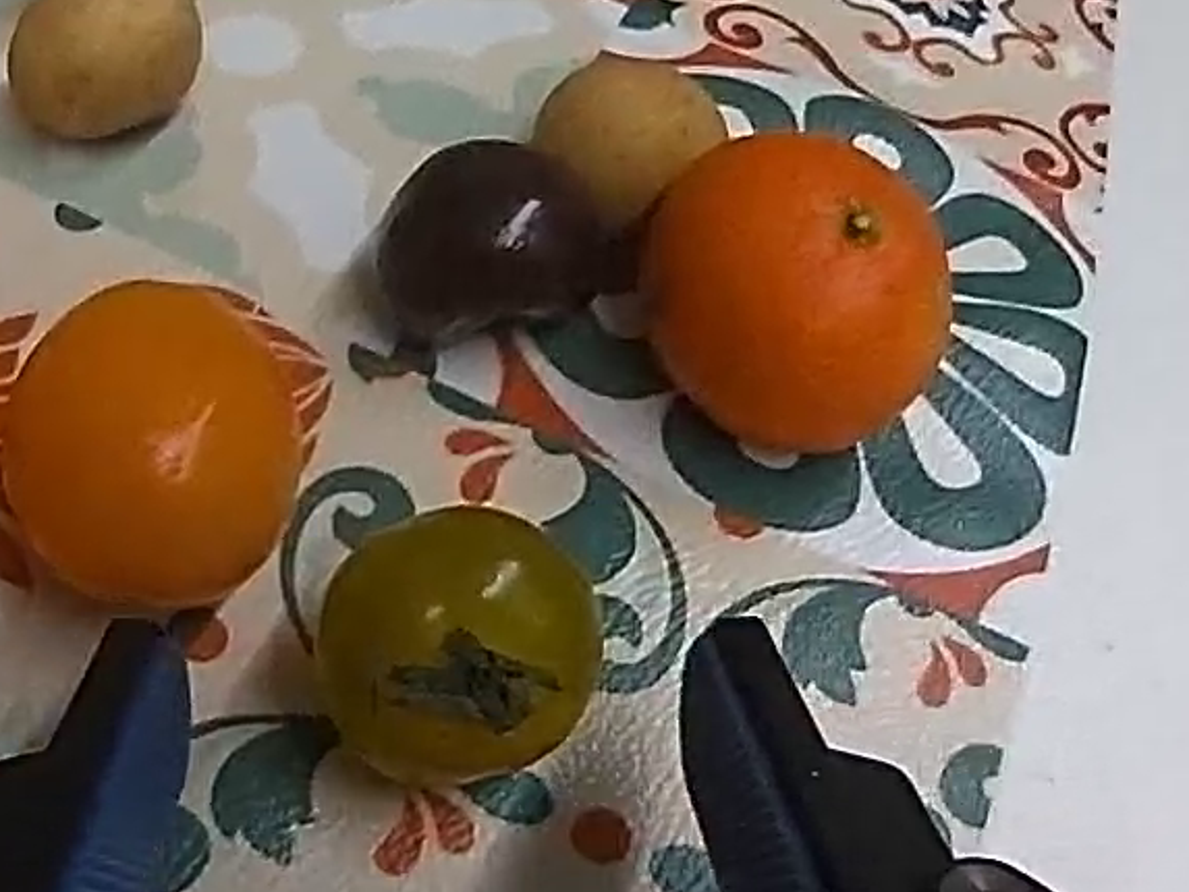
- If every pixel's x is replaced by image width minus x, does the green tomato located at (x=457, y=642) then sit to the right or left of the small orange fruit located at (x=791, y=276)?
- Right
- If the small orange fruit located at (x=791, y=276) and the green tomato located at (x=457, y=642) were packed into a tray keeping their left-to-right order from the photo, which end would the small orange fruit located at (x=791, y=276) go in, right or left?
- Right
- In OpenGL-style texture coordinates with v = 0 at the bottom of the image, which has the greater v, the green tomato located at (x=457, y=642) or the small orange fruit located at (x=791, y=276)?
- The small orange fruit
